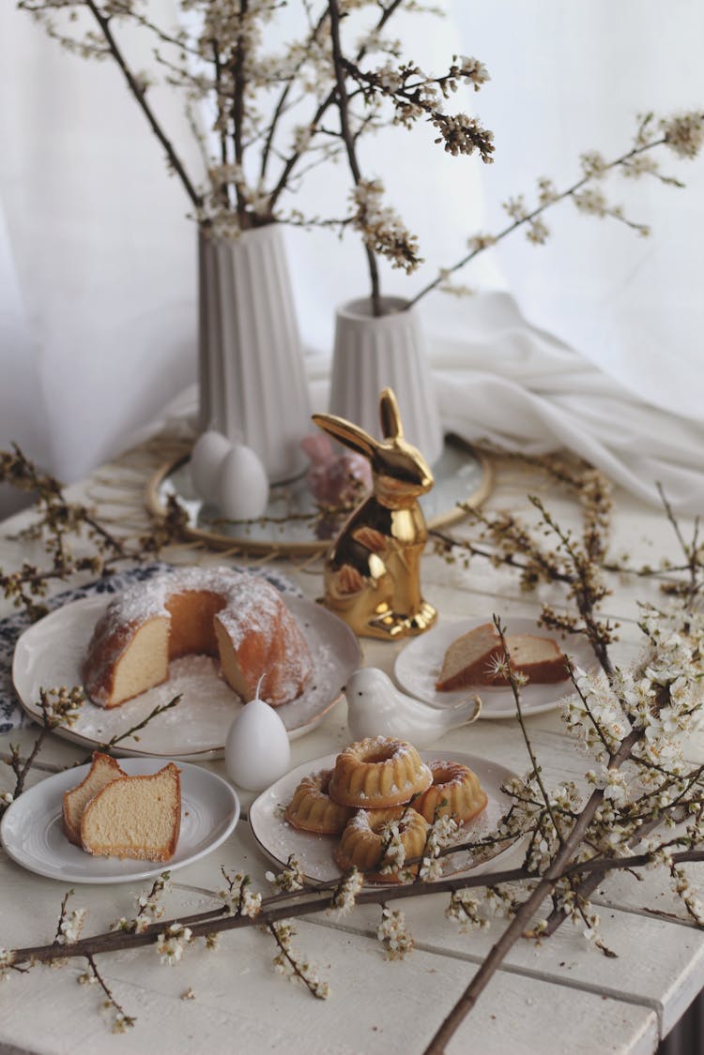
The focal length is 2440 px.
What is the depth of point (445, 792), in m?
1.771
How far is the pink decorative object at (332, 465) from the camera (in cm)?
221.5
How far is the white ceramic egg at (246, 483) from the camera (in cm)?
221.7
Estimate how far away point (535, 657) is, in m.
1.931
